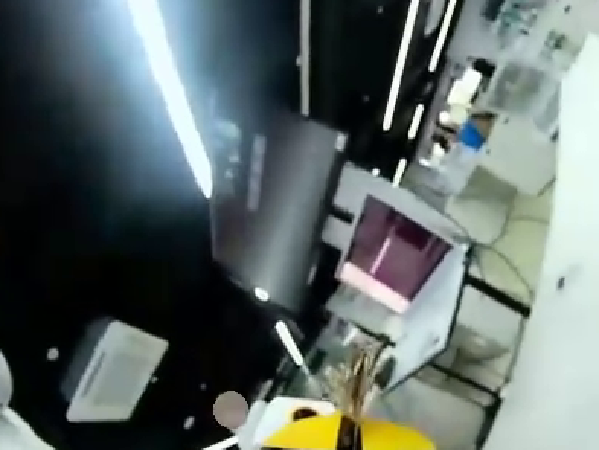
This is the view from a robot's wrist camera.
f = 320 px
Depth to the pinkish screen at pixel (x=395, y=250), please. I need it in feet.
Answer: 2.4 ft.
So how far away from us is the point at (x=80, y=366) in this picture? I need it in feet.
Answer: 6.1 ft.
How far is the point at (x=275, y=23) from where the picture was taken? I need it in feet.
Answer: 8.3 ft.
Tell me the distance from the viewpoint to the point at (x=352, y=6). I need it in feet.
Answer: 10.1 ft.
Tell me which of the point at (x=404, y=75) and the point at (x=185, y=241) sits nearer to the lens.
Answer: The point at (x=185, y=241).
